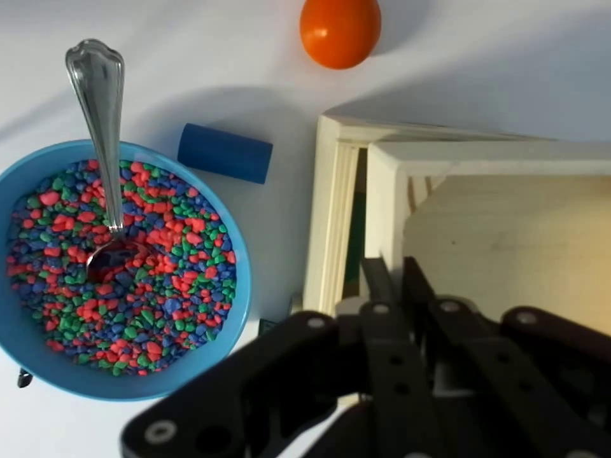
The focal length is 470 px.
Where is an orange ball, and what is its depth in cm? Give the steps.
Position in the image: (340, 32)
Endpoints: (300, 34), (380, 34)
Size in the image = 380 - 300 = 80 px
Physical size ~ 5.0 cm
Depth = focal length * physical size / size in the image = 470 * 5.0 / 80 = 29.4 cm
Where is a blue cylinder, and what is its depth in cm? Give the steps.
Position in the image: (226, 152)
Endpoints: (179, 142), (268, 164)
Size in the image = sqrt((268 - 179)**2 + (164 - 142)**2) = 92 px
Physical size ~ 6.0 cm
Depth = focal length * physical size / size in the image = 470 * 6.0 / 92 = 30.7 cm
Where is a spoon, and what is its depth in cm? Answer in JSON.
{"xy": [99, 115], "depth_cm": 22.8}
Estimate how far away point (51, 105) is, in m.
0.32
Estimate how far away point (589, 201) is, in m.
0.21
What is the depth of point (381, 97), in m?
0.34
